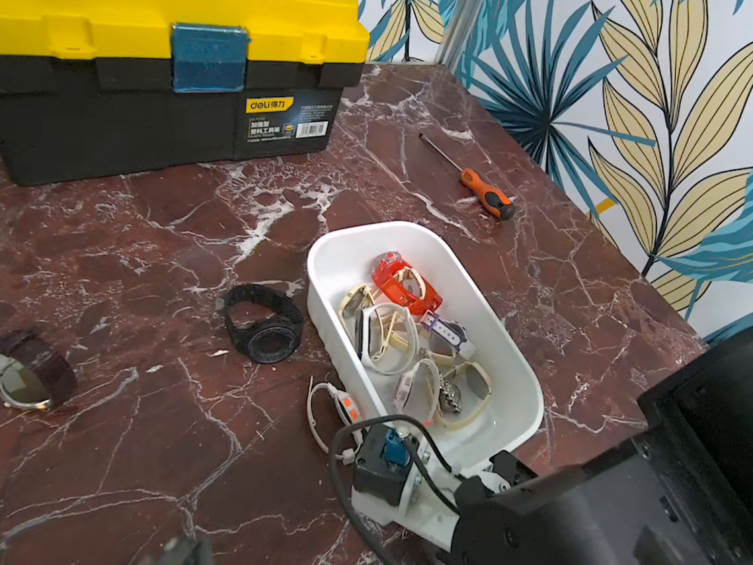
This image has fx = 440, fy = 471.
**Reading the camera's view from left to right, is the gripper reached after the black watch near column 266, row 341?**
yes

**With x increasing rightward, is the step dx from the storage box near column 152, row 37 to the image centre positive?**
yes

